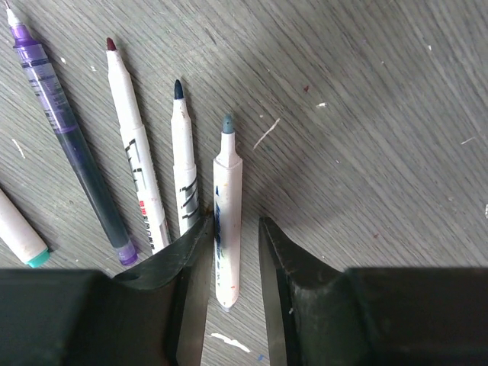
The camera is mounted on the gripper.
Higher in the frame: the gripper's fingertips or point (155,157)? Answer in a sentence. In the frame, point (155,157) appears higher than the gripper's fingertips.
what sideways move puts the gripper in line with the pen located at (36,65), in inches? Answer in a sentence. I'd say 2.9 inches left.
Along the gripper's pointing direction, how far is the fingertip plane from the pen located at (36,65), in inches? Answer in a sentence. That'd be 0.9 inches.
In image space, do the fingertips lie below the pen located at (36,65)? Yes.
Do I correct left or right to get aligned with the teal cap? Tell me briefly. Should be left.
